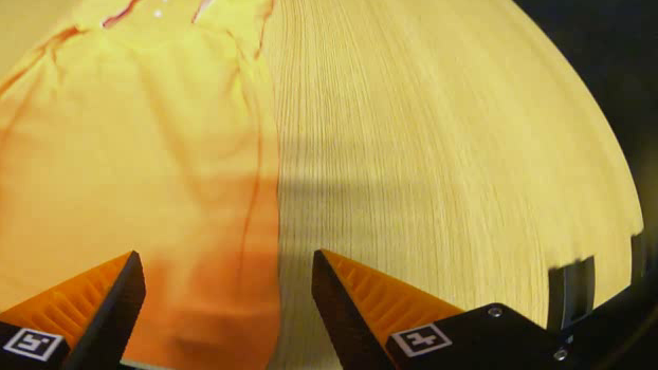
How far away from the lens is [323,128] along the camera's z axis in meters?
0.261

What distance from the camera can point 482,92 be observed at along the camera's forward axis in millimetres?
318

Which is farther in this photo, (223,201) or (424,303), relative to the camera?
(223,201)

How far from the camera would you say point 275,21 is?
0.340 metres

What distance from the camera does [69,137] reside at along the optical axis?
203 millimetres

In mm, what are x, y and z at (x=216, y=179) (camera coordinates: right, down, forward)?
(-74, -3, 217)

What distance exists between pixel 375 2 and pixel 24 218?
0.480 m

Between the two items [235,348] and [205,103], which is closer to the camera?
[235,348]

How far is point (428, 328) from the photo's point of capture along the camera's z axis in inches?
3.57

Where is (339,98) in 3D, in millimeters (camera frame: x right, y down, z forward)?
(10, -81, 281)

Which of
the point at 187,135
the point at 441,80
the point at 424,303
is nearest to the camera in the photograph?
the point at 424,303

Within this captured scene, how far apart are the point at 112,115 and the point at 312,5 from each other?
0.294 metres

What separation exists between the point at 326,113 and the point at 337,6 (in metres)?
0.219

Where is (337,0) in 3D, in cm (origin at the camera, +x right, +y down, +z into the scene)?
(2.8, -27.0, 39.2)

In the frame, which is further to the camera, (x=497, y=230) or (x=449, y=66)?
(x=449, y=66)

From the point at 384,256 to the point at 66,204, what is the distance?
21.4 cm

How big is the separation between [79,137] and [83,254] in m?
0.108

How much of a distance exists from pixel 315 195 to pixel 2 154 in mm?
253

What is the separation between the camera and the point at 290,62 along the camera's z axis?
29.8 centimetres

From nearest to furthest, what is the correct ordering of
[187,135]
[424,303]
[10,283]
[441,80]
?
[424,303], [10,283], [187,135], [441,80]

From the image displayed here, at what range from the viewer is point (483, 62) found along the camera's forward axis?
35.0 centimetres

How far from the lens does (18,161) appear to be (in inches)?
7.12

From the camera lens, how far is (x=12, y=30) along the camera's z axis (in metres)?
0.274
